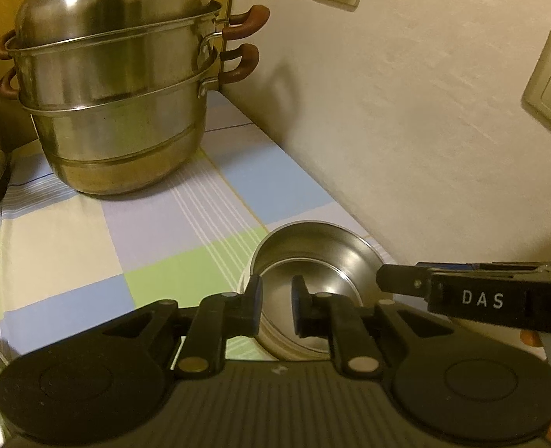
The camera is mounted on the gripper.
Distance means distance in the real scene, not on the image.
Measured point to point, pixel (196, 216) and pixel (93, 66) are 22 cm apart.
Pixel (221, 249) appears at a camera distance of 33 cm.
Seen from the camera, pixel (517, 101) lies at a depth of 17 cm.
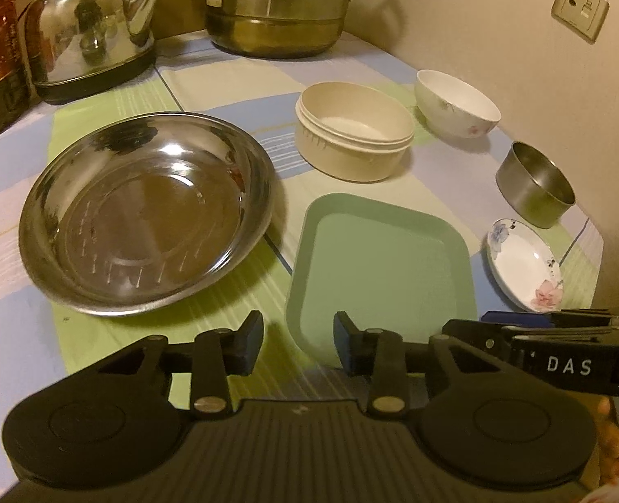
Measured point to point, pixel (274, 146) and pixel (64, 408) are 28 cm apart.
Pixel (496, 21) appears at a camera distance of 33 cm.
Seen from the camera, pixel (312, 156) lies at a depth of 27 cm.
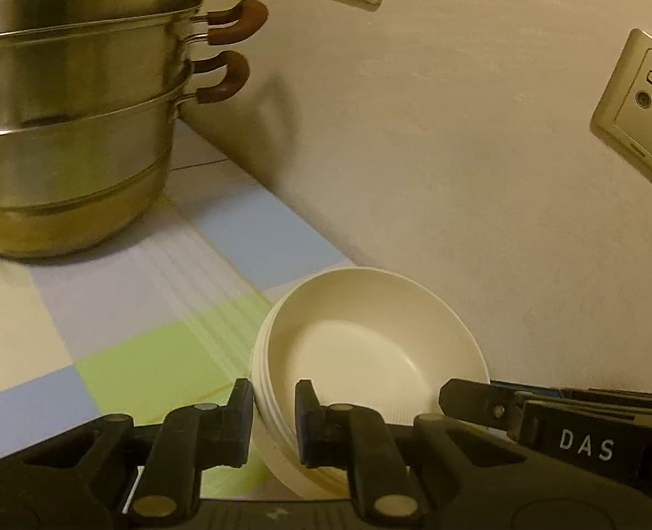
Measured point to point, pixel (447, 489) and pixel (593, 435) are 7 cm apart.
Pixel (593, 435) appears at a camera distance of 10 cm.
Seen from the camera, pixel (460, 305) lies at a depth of 38 cm.
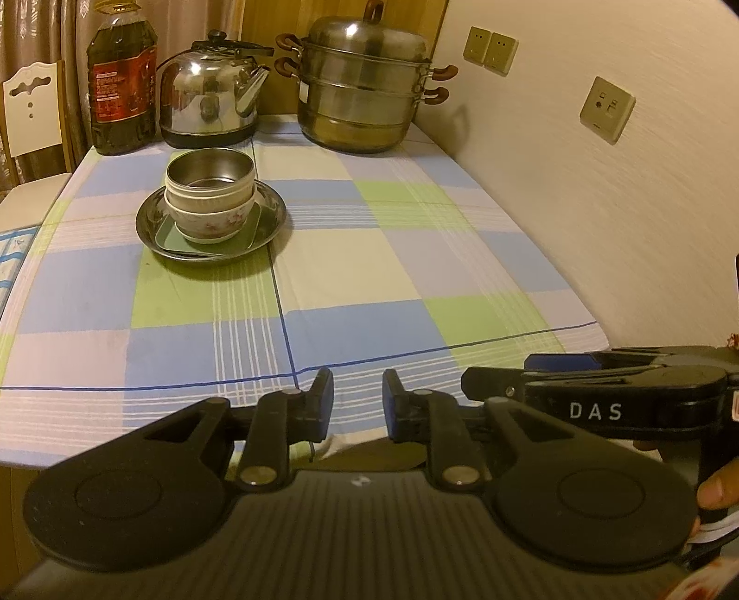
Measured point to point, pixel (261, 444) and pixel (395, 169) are 68 cm apart.
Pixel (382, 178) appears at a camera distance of 64 cm.
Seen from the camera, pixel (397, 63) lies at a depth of 55 cm.
